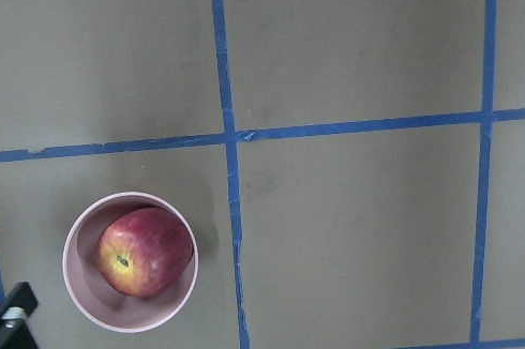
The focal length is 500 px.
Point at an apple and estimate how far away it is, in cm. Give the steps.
Location: (145, 248)
Edge pixels: (103, 276), (185, 227)
Size in pixels = sqrt((185 - 103)^2 + (276 - 227)^2) = 96 px
Real size: about 8.6 cm
Distance from the camera = focal length * real size / size in pixels = 500 * 8.6 / 96 = 44.8 cm
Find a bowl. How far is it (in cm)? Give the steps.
Location: (116, 312)
Edge pixels: (130, 192), (130, 332)
Size in pixels = 332 - 192 = 140 px
Real size: about 12.7 cm
Distance from the camera = focal length * real size / size in pixels = 500 * 12.7 / 140 = 45.4 cm
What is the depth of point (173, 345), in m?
0.516
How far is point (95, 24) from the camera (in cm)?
43.6
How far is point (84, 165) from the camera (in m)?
0.468
